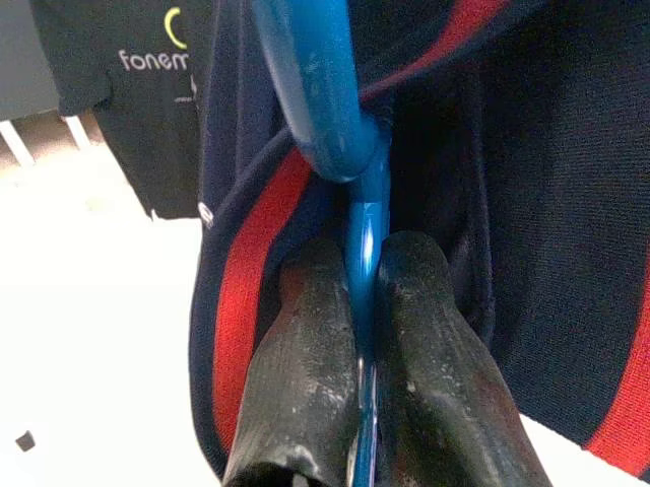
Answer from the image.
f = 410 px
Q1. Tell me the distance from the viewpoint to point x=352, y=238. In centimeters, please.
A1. 8.8 cm

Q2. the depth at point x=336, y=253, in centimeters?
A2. 8.8 cm

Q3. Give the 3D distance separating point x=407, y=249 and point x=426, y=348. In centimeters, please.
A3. 2.9 cm

